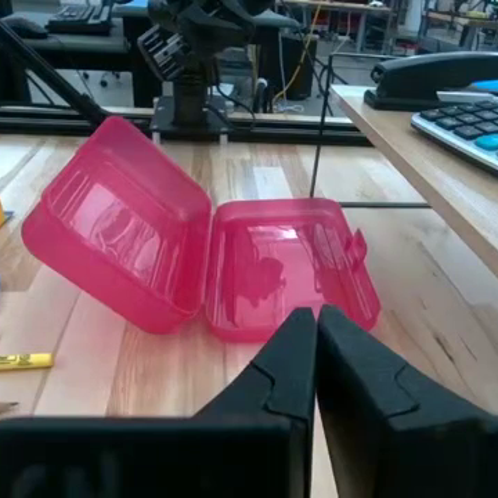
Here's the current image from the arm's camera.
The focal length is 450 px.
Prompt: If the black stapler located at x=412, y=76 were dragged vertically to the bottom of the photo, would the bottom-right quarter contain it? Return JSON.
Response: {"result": "yes"}

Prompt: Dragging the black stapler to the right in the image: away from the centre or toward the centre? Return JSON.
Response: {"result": "away from the centre"}

